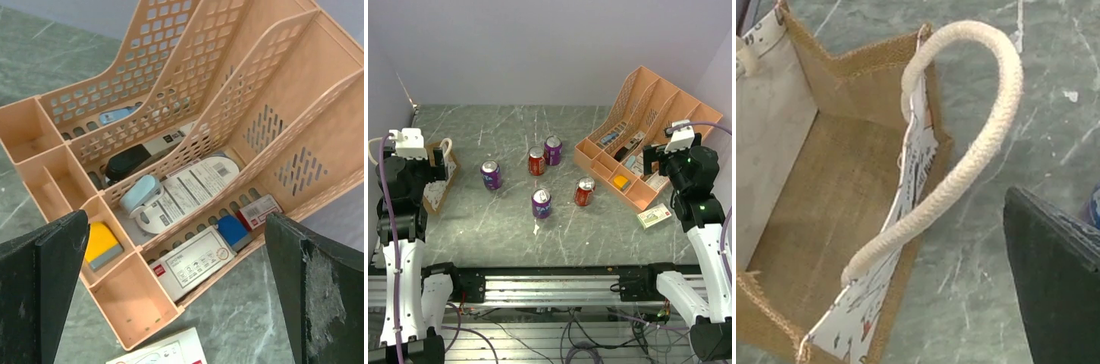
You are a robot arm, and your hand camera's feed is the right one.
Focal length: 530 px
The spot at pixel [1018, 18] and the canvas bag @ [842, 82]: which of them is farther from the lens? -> the spot at pixel [1018, 18]
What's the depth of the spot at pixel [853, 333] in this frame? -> about 36.4 cm
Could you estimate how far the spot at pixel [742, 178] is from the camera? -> about 39.7 cm
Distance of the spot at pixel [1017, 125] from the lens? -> about 47.4 cm
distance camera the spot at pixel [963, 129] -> about 47.6 cm
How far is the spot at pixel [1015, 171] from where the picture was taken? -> about 45.8 cm
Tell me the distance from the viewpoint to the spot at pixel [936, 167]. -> about 46.1 cm
